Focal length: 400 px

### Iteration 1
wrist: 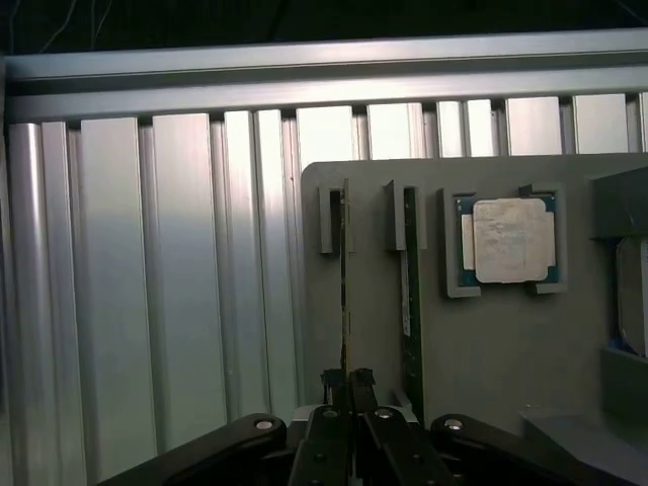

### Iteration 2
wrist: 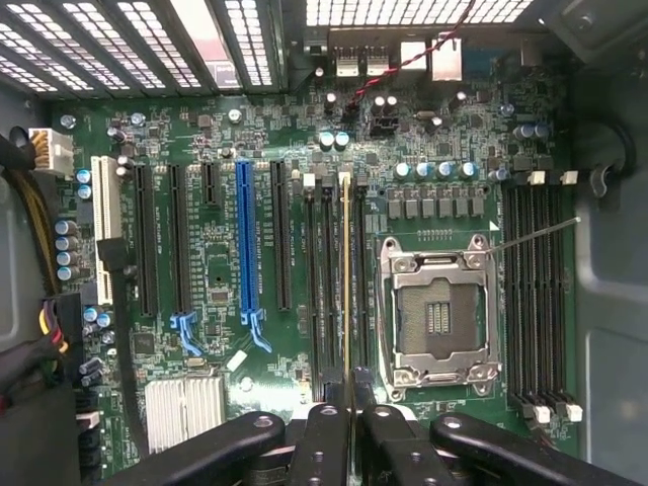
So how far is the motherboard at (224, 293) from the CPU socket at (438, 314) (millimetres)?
Approximately 134mm.
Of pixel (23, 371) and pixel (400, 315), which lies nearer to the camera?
Should be pixel (23, 371).
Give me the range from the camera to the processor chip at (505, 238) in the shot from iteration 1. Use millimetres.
I'd say 203mm.
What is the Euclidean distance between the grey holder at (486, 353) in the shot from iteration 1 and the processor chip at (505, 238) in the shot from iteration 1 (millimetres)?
Somewhere around 64mm.
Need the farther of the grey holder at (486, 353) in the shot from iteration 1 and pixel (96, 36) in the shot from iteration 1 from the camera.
Pixel (96, 36) in the shot from iteration 1, it's more distant.
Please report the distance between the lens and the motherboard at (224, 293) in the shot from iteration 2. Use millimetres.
Roughly 245mm.
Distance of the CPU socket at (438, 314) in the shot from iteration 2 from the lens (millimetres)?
The camera is 249mm from the CPU socket at (438, 314) in the shot from iteration 2.
